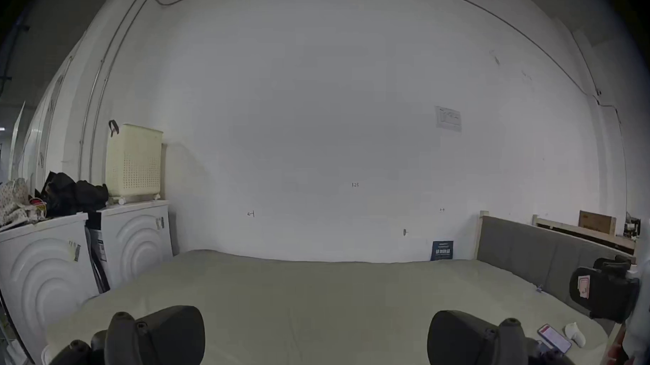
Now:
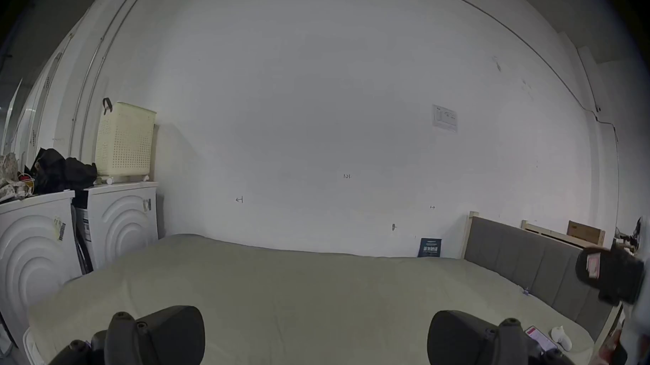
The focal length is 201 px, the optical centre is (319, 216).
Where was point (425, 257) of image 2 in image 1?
[438, 260]
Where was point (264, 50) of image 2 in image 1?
[264, 64]
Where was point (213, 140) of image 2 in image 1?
[221, 157]
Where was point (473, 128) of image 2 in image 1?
[477, 126]
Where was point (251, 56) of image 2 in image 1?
[252, 71]
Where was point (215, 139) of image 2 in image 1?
[223, 156]
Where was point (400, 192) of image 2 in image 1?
[409, 196]
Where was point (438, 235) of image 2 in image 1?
[449, 237]
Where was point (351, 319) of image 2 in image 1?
[365, 328]
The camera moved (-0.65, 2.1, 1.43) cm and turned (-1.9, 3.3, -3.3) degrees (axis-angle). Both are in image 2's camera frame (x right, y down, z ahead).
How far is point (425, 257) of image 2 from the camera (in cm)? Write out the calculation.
Same point in image 1: (438, 260)
Lens distortion: too large to triangulate
Estimated depth ≈ 120.6 cm
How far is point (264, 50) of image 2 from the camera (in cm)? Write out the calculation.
Same point in image 1: (264, 64)
Lens distortion: too large to triangulate
Estimated depth ≈ 101.6 cm
